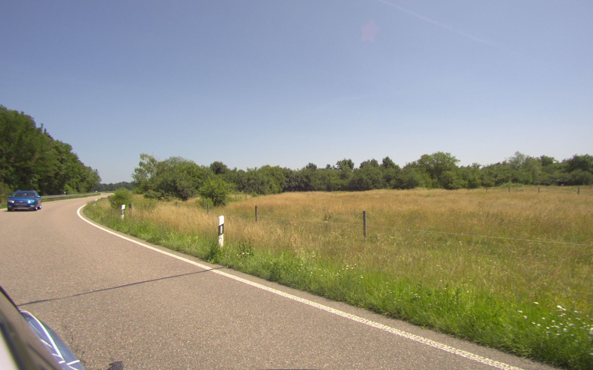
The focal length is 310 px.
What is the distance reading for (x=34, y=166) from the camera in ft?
132

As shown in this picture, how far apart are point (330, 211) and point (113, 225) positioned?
52.0ft

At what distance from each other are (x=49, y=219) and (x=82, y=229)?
5709 mm

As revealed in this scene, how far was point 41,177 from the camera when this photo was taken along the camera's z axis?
50.0 metres

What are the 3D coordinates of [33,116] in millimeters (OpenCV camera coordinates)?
(-34781, -8877, 41477)

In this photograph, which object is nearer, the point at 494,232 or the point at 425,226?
the point at 494,232

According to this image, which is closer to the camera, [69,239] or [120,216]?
[69,239]

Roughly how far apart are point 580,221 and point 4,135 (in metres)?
56.4

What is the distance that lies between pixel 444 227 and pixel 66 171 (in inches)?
2769

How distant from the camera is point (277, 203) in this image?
2979 centimetres

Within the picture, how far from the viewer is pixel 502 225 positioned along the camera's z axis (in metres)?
16.2

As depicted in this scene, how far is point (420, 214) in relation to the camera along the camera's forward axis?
20217 millimetres

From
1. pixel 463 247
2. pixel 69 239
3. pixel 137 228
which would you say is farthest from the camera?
pixel 463 247

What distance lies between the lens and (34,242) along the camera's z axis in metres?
8.48

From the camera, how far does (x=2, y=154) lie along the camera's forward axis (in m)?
39.2

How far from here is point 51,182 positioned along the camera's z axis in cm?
5551

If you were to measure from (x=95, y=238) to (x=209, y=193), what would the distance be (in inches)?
991

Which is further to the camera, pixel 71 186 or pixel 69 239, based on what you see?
pixel 71 186

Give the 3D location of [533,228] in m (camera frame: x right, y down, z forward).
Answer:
(10.94, 1.98, 13.94)

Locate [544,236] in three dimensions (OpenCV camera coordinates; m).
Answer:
(10.42, 2.13, 12.69)

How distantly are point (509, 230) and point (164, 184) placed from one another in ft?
158

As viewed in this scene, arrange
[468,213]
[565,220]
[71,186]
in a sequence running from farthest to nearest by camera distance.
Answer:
1. [71,186]
2. [468,213]
3. [565,220]

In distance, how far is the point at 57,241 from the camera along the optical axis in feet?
28.7
